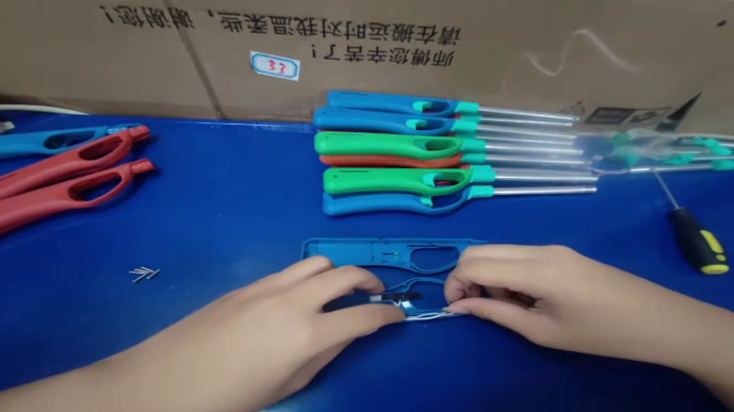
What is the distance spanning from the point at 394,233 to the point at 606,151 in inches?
11.09

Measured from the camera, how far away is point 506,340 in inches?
8.42

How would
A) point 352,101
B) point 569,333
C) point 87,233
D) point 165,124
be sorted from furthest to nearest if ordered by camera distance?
point 165,124
point 352,101
point 87,233
point 569,333

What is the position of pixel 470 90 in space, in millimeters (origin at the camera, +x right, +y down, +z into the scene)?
(106, -155, 357)

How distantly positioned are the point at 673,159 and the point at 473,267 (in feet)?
1.14

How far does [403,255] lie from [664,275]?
0.22m

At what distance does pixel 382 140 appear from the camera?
29.1 cm

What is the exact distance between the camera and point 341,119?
1.046ft

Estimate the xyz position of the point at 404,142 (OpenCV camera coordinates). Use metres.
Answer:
(0.032, -0.071, 0.296)

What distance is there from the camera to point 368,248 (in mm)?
273

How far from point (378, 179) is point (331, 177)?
0.128 ft

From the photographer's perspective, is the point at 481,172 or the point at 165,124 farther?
the point at 165,124

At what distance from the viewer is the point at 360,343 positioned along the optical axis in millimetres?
216

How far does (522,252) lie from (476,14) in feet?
0.84

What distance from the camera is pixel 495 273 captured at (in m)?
0.19

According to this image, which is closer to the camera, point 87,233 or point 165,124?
point 87,233

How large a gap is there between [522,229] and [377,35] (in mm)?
255

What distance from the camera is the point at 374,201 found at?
0.967ft

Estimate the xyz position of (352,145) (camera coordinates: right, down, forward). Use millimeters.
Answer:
(-12, -65, 284)

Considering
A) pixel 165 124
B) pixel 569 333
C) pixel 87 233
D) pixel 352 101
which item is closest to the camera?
pixel 569 333

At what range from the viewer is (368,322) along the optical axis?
0.604ft

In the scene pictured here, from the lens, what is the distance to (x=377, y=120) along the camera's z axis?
323 millimetres
